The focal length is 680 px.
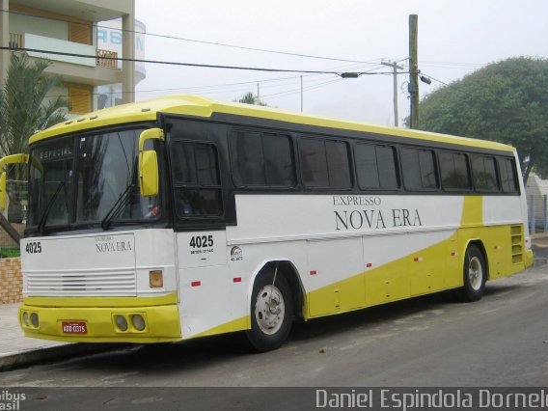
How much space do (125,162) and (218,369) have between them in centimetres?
265

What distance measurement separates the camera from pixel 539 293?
46.6 feet

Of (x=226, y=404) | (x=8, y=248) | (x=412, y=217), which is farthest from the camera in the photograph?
(x=8, y=248)

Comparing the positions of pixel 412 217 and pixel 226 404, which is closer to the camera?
pixel 226 404

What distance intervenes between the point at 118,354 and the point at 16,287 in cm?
482

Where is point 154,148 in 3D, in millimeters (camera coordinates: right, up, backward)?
(-1333, 642, -7603)

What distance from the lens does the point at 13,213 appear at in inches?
602

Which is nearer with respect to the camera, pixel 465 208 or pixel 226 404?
pixel 226 404

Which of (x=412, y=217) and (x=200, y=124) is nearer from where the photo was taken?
(x=200, y=124)

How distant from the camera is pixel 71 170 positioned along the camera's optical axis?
8177 mm

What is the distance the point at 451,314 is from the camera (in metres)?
12.1

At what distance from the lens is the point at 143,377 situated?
7.77m

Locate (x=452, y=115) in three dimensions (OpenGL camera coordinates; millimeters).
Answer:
(8736, 4428, -33565)

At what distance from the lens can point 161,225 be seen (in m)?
7.49

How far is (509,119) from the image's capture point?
32.3 meters

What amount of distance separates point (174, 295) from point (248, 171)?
2.09 meters

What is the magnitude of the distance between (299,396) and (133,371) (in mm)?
2487

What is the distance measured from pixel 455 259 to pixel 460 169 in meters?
1.87

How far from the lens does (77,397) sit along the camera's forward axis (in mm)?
6937

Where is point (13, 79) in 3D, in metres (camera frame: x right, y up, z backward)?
(-7.35, 3.54, -19.07)

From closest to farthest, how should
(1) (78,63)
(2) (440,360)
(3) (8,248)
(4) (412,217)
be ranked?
(2) (440,360)
(4) (412,217)
(3) (8,248)
(1) (78,63)

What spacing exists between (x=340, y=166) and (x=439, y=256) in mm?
3340

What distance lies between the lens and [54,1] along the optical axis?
29104mm
